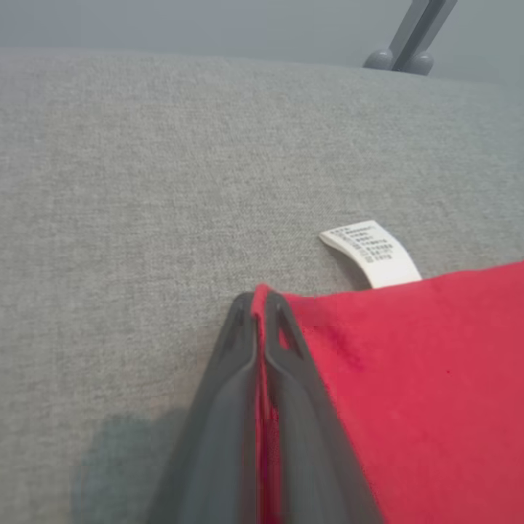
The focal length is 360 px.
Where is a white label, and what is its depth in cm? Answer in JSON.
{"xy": [372, 252], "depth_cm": 12.6}
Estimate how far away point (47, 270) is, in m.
0.103
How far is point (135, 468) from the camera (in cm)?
8.3
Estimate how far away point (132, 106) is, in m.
0.151
